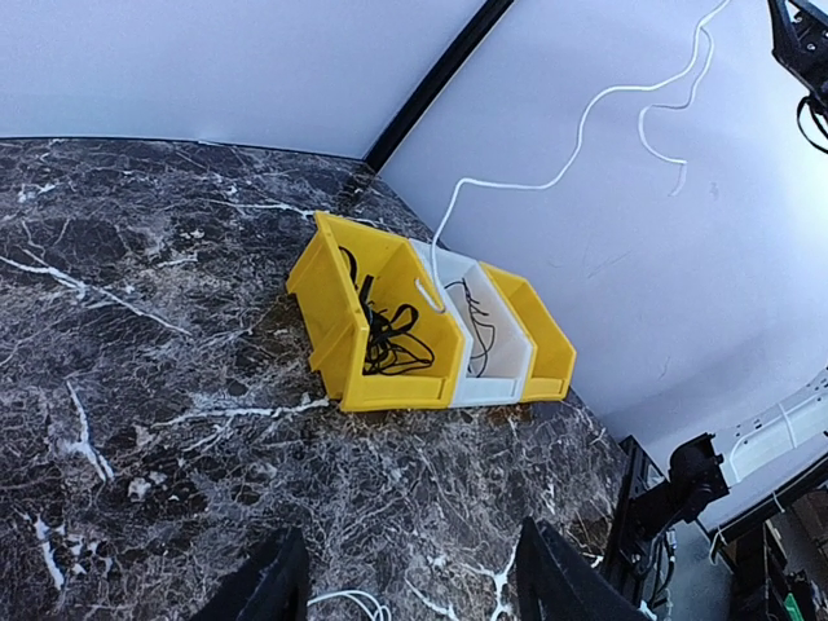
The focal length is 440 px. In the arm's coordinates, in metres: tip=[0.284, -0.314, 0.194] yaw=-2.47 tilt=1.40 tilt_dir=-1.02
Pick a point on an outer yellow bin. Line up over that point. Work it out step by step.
Outer yellow bin: at (324, 287)
Where the gripper would land: below the picture
Offset right in the picture ≈ 0.003 m
Offset up in the picture ≈ 0.277 m
Picture right, in the arm's axes = (cos(yaw), sin(yaw)) = (cos(-2.47), sin(-2.47)) = (-0.783, -0.622)
Picture up, in the arm's axes = (-sin(yaw), cos(yaw)) = (0.622, -0.783)
Move = offset right * picture right + offset up * picture up = 0.003 * (-0.783, -0.622) + 0.277 * (0.622, -0.783) = (0.170, -0.219) m
New position = tip + move = (0.284, -0.314) + (0.170, -0.219) = (0.454, -0.533) m
Length of the move = sqrt(0.170^2 + (-0.219)^2) = 0.277 m
Lined up to begin with (within 0.02 m)? 0.277 >= 0.02, so no
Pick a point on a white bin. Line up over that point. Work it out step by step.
White bin: at (501, 382)
Where the gripper would land: below the picture
Offset right in the picture ≈ 0.215 m
Offset up in the picture ≈ 0.285 m
Picture right, in the arm's axes = (cos(yaw), sin(yaw)) = (cos(-2.47), sin(-2.47)) = (-0.783, -0.622)
Picture up, in the arm's axes = (-sin(yaw), cos(yaw)) = (0.622, -0.783)
Move = offset right * picture right + offset up * picture up = 0.215 * (-0.783, -0.622) + 0.285 * (0.622, -0.783) = (0.009, -0.357) m
New position = tip + move = (0.284, -0.314) + (0.009, -0.357) = (0.293, -0.671) m
Length of the move = sqrt(0.009^2 + (-0.357)^2) = 0.357 m
Lined up to begin with (within 0.02 m)? 0.357 >= 0.02, so no
